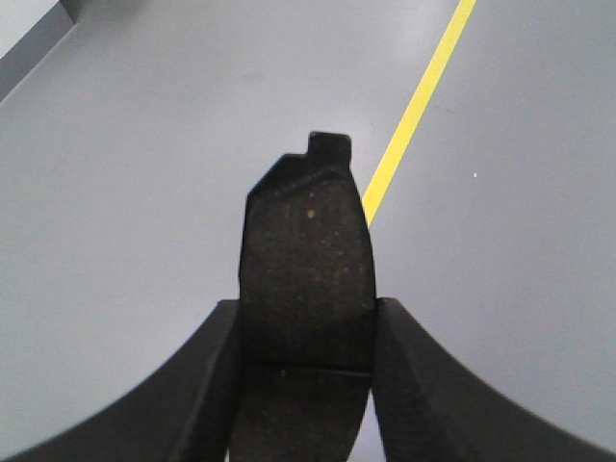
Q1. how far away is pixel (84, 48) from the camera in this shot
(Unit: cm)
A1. 179.5 cm

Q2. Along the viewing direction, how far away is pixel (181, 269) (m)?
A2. 1.282 m

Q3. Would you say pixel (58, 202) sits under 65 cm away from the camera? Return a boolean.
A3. false

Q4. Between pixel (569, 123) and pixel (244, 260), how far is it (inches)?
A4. 59.5 in

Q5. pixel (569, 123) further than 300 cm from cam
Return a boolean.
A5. false

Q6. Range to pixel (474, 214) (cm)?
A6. 127.8 cm

